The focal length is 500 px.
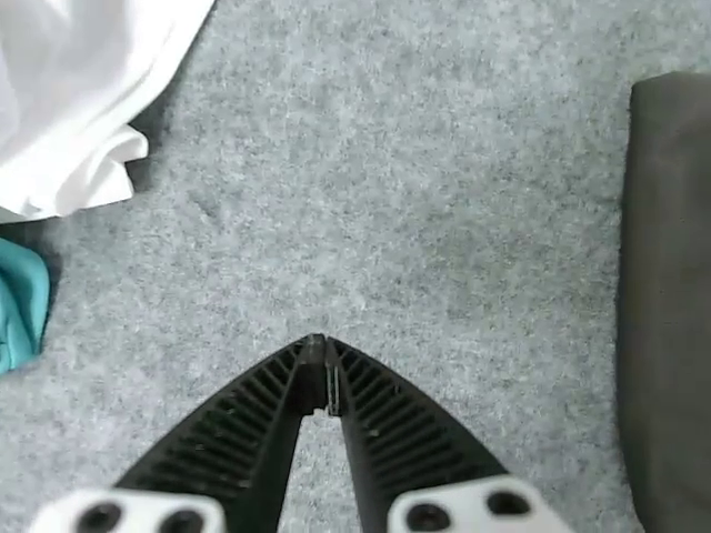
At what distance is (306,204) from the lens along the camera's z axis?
6.90 inches

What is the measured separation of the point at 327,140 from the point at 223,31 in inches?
1.96

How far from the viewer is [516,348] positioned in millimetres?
180

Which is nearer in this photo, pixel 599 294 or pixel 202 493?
pixel 202 493

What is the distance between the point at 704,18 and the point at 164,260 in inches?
7.93

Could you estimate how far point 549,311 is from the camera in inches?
7.01

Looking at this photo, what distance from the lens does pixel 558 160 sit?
17.3 centimetres

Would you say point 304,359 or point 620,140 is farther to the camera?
point 620,140

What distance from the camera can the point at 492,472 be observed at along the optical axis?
0.269 ft

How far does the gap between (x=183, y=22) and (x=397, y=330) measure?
12.6 centimetres

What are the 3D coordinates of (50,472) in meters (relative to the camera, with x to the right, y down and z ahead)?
(-0.107, 0.077, 0.185)

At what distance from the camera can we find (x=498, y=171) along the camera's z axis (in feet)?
0.569

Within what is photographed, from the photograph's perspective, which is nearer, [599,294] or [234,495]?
[234,495]

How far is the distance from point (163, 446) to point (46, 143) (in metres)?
0.112

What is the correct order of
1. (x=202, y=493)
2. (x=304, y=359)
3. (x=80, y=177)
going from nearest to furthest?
(x=202, y=493)
(x=304, y=359)
(x=80, y=177)

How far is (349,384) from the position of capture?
0.358 ft

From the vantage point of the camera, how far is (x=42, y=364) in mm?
182

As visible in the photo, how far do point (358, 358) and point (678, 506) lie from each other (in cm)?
15.2

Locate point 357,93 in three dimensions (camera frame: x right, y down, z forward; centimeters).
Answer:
(0.5, -5.7, 17.1)

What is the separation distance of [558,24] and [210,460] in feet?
0.552

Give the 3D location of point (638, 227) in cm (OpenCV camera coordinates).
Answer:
(10.1, -1.2, 17.4)

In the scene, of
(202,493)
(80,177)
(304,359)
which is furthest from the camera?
(80,177)

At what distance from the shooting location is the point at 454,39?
0.556 ft
